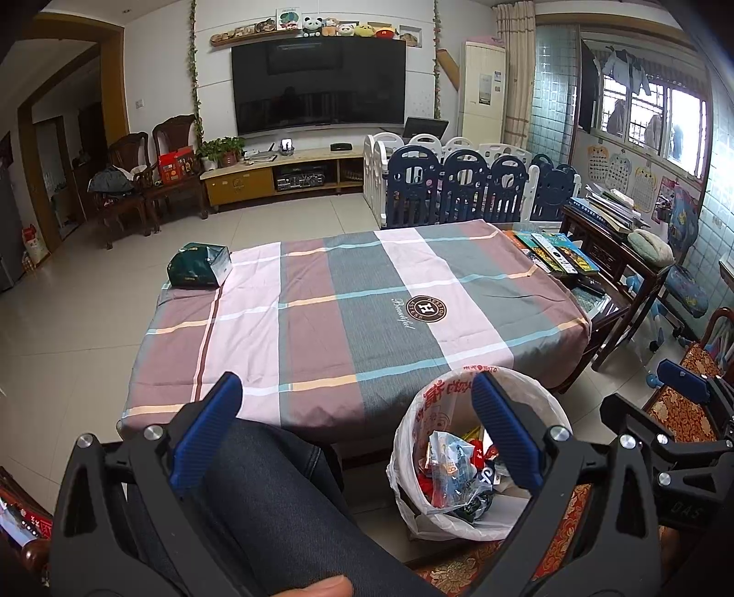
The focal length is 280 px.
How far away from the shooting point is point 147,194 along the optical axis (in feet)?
6.280

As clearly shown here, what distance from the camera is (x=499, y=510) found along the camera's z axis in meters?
0.294

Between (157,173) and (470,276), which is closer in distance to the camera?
(470,276)

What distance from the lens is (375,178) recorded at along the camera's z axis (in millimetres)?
1871

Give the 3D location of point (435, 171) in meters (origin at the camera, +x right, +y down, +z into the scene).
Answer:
(0.515, -0.791, 1.640)

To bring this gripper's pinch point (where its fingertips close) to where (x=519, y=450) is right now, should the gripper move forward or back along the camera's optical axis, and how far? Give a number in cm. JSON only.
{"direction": "back", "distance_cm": 6.3}

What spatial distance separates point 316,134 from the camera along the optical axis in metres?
2.448

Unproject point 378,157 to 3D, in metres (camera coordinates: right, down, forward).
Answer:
(0.153, -0.901, 1.693)

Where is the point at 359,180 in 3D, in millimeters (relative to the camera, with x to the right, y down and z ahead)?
(42, -1069, 2474)

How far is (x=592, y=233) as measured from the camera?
2.716 ft

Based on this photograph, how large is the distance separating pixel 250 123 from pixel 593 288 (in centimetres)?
284.3

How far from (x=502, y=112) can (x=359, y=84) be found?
1.444 m

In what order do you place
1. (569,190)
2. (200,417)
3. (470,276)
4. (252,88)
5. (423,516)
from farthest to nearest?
(252,88) > (569,190) > (470,276) > (423,516) > (200,417)

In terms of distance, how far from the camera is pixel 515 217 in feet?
6.317

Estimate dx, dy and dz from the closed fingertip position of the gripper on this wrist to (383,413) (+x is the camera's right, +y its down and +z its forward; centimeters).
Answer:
(4.2, 14.3, 26.8)

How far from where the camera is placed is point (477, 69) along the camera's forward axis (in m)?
1.869

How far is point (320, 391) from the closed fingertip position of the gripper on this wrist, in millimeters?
306

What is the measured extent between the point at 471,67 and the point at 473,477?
10.025ft

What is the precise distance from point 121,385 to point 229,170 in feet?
6.320

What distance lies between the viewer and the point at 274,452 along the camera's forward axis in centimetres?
27.6

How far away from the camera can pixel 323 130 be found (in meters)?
2.439

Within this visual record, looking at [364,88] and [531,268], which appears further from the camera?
[364,88]

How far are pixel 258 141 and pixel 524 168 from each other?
237.9 cm

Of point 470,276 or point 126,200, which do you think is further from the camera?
point 126,200

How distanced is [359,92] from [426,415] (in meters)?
2.820

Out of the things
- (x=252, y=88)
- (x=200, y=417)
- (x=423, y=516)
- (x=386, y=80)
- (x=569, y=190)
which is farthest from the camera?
(x=386, y=80)

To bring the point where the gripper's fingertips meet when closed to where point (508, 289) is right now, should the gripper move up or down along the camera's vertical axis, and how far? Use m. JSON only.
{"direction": "up", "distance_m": 0.049}
